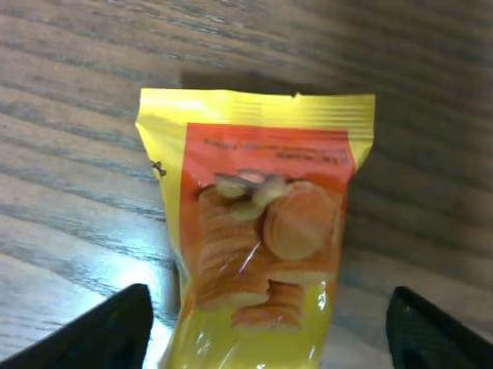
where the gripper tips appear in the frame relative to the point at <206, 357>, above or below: above
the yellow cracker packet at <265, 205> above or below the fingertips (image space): above
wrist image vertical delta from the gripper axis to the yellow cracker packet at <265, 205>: 31 mm up
